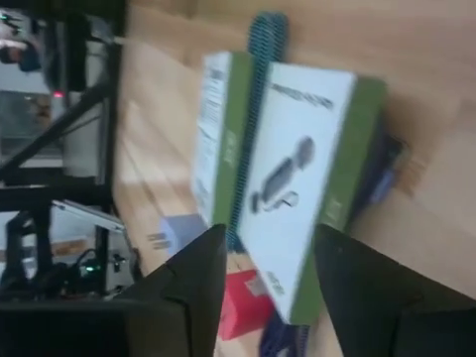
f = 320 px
Along the viewing direction, how far away is the slim teal stick located at (x=268, y=59)?
Options: 7.9 inches | 15.6 inches
7.9 inches
In the picture from the camera on the wrist, what's the up/down difference between the slim teal stick located at (x=268, y=59) and the gripper's direction line?
Options: 2.2 inches up | 2.2 inches down
2.2 inches up
